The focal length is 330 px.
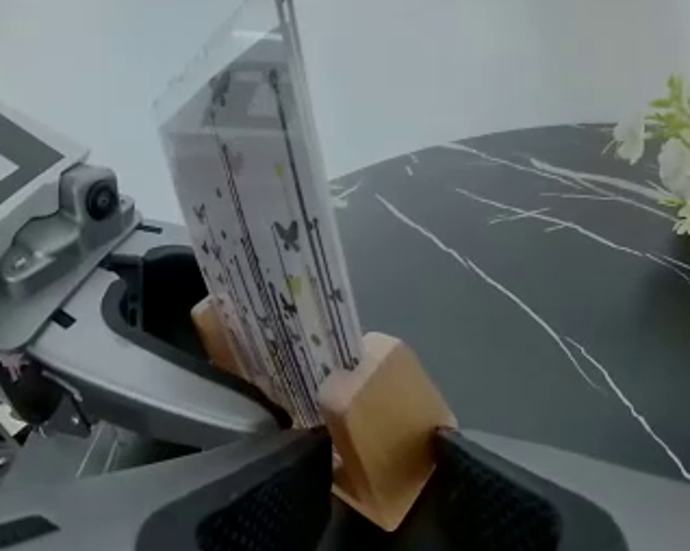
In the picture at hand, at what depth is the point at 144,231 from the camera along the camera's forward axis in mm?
161

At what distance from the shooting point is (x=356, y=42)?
1.558 ft

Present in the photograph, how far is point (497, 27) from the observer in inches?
14.53

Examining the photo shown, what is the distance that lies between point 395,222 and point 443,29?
353 mm

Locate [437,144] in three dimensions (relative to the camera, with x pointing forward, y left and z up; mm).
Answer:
(504, -149, 219)

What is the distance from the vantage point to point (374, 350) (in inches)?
4.21

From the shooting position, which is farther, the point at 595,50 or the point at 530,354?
the point at 595,50

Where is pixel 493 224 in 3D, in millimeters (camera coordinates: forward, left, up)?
(233, -113, 40)

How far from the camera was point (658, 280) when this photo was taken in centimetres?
12.7

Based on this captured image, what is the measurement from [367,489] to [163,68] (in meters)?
0.84

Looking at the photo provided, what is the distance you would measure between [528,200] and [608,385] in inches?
7.42

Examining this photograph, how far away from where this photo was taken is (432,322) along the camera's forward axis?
16.9cm

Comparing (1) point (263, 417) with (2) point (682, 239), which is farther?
(2) point (682, 239)

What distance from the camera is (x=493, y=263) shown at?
0.629ft

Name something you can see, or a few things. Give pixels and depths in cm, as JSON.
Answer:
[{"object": "panel", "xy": [263, 213], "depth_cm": 8.4}]

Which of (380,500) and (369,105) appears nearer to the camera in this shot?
(380,500)

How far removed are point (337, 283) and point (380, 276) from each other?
14.9cm

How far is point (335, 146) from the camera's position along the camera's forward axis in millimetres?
610
